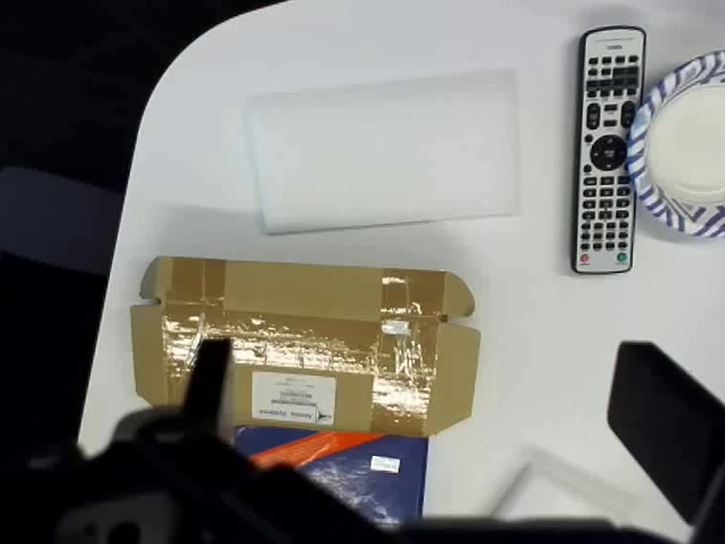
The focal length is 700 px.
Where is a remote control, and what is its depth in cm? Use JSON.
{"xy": [613, 45], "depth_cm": 56.9}
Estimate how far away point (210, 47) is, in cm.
62.0
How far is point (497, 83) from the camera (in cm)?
60.2
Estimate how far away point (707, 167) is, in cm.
59.9
